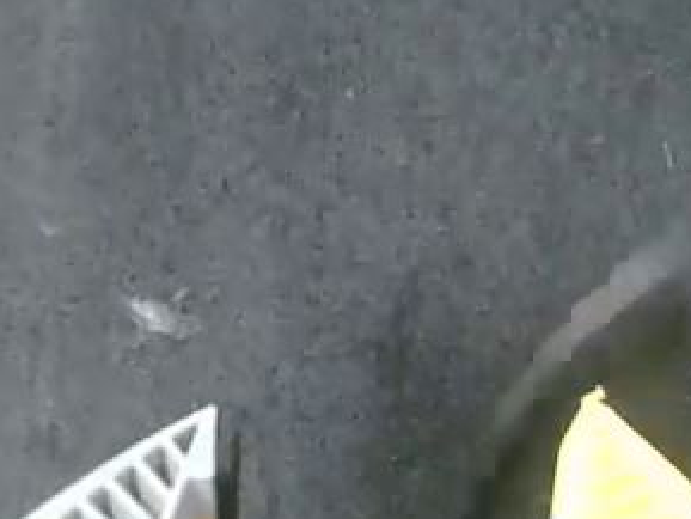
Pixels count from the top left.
Query: I need the actual distance from the spot at <182, 127> to the spot at <646, 156>, not the on-screen one. Report lengths in inches. Just the number.
Result: 3
Query: Quick one: depth of the spot at <115, 214> in inches? Just the number.
Result: 6
Query: How far off is the spot at <182, 127> from whoever took this picture in inches? Just the number.
Result: 6
Query: Give the 3D distance separating the spot at <115, 214> and the spot at <190, 82>. Report lengths in inches. Just the number.
Result: 1
Query: Check: the spot at <646, 156> nearer than 10 inches to camera?
Result: yes
Query: Where along the depth axis is the spot at <285, 130>, counting from the camera in inches? Just the number.
Result: 6
